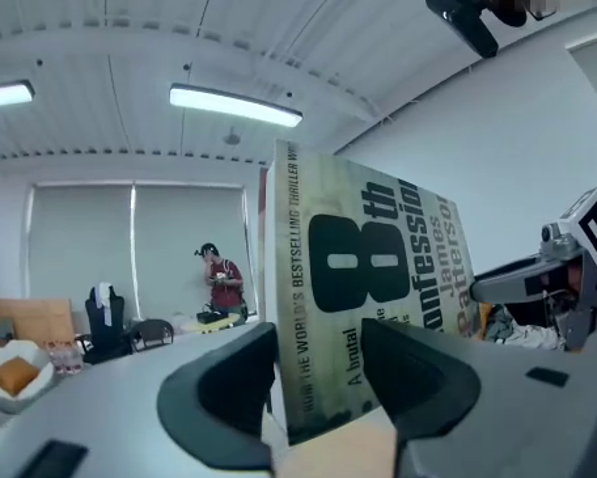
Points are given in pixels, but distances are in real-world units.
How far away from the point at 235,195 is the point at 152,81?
2.117 metres

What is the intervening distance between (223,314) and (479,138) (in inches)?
119.50

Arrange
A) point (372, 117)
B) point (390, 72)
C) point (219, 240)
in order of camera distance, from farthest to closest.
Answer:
1. point (219, 240)
2. point (372, 117)
3. point (390, 72)

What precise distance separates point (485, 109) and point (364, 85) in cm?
124.2

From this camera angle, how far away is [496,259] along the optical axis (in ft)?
4.047

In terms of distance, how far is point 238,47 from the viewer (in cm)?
114.5

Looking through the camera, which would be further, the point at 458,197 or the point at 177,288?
the point at 177,288

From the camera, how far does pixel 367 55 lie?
128.2 centimetres

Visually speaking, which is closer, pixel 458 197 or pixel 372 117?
pixel 458 197

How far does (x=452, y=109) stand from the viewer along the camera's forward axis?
136.3cm

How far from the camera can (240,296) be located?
2.575m

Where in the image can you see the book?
(365, 275)

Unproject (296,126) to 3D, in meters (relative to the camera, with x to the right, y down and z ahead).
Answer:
(-0.046, -1.490, 2.370)

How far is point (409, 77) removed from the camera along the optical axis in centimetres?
150.3

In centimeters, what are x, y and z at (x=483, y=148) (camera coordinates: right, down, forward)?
(164.1, -78.2, 120.8)

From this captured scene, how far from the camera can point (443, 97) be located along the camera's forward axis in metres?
1.406

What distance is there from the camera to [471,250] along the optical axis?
1.427 meters

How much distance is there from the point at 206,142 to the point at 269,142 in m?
0.892
